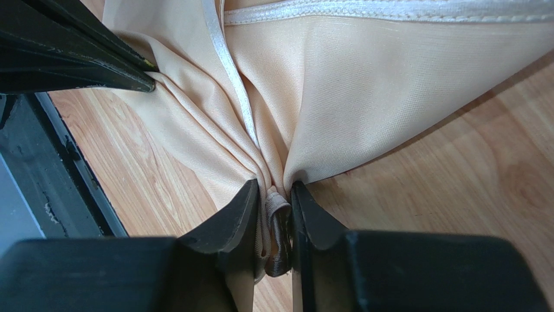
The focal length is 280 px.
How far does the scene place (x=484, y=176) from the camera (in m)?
0.110

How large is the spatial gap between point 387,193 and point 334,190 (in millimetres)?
26

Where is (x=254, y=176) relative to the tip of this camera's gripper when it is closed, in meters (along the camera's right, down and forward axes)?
(-0.010, -0.006, 0.001)

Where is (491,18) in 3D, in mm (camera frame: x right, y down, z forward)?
(76, -48, 97)

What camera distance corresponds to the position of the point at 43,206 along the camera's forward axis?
32.1cm

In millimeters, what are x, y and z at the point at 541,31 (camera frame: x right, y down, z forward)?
(88, -41, 91)

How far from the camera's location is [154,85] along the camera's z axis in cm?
17.3

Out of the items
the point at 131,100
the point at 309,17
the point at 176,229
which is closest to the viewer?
the point at 309,17

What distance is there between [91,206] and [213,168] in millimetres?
198

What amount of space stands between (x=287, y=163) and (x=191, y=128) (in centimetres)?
6.5

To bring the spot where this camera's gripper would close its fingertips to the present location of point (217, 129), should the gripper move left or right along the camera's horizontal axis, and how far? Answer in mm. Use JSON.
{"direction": "left", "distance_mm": 30}

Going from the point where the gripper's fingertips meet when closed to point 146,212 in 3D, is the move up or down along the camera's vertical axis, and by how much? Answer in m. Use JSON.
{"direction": "down", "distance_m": 0.030}

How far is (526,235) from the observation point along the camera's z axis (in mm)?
107

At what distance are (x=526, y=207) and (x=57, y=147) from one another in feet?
1.224

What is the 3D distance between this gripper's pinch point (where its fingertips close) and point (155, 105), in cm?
9.3

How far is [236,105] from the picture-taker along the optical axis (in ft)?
0.504

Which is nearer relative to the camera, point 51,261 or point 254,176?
point 51,261

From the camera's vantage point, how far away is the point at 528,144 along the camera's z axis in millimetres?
101

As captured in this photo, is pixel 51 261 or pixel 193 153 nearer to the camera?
pixel 51 261

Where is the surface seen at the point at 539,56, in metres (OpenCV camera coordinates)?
(0.090, -0.033, 0.093)

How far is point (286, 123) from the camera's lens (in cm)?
14.4

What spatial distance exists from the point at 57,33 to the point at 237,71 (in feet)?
0.262

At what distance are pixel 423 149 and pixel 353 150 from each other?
2.9cm

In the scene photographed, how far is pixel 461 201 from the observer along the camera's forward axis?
0.116 metres

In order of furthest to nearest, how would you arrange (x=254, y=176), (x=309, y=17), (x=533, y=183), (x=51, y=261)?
(x=254, y=176) → (x=309, y=17) → (x=533, y=183) → (x=51, y=261)

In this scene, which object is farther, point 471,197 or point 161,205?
point 161,205

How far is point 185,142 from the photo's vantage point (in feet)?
0.550
